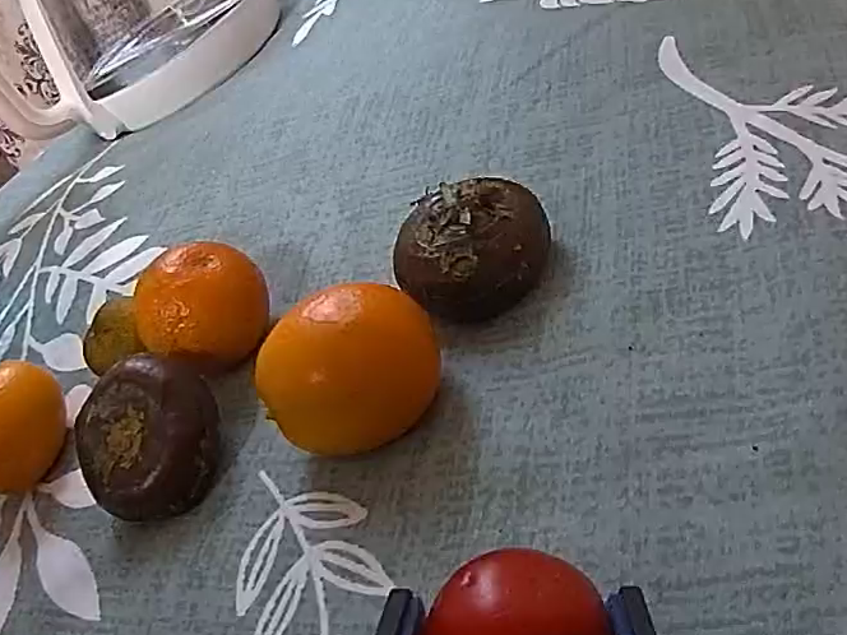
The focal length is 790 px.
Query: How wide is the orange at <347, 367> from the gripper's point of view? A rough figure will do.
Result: 4cm
